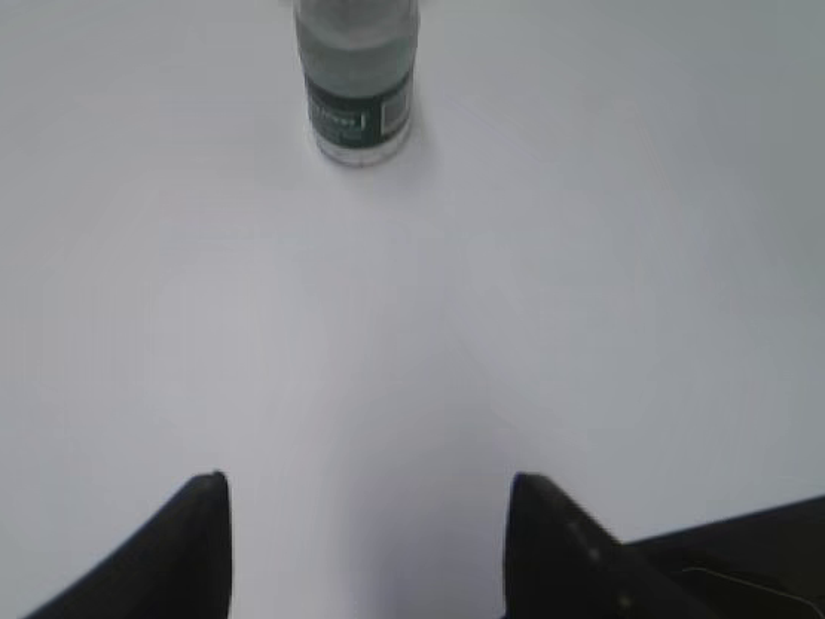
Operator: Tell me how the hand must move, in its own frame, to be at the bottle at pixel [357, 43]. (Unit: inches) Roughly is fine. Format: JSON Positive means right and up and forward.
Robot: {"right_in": 0, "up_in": 3, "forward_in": 10}
